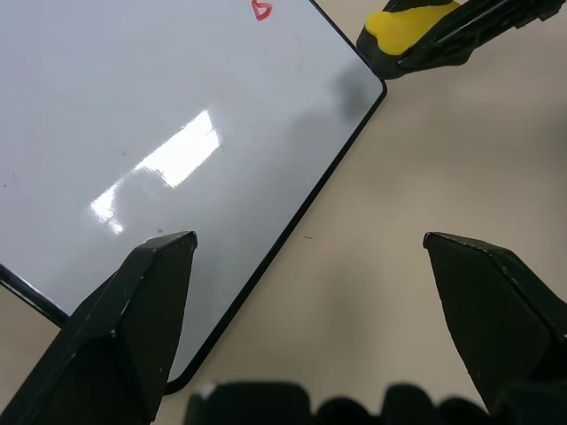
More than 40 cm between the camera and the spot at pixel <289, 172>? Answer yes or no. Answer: No.
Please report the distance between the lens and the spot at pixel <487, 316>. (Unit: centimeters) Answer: 7.3 cm.
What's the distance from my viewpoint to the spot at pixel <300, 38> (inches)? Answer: 8.6 in.
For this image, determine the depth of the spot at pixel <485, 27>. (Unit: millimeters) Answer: 157 mm.
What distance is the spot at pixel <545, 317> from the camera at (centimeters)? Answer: 6.1 cm.
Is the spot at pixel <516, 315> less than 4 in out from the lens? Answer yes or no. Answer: Yes.
